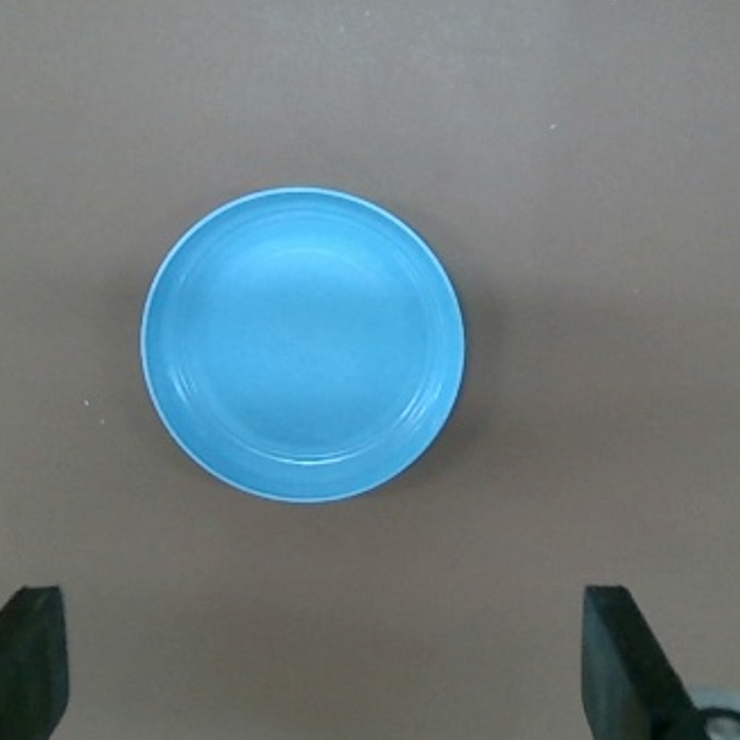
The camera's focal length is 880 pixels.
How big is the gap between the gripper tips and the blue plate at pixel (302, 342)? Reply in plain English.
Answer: The distance from the fingertips to the blue plate at pixel (302, 342) is 15.5 in.
